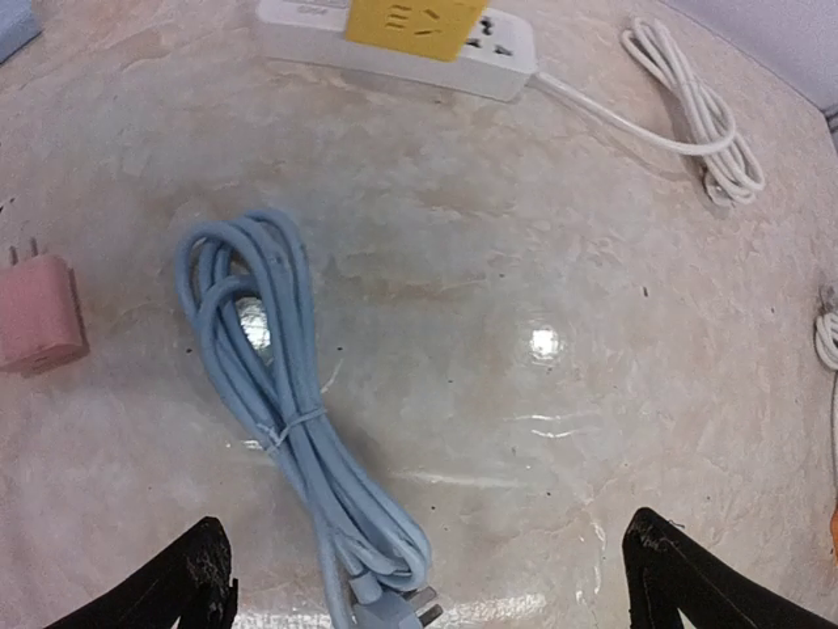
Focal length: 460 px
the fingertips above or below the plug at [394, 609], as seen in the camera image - Above
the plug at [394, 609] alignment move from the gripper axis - Left: 12mm, down: 101mm
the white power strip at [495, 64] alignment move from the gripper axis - Right: 41mm, up: 111mm
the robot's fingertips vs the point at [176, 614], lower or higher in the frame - Higher
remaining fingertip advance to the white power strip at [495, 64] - 202mm
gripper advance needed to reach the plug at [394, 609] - 35mm
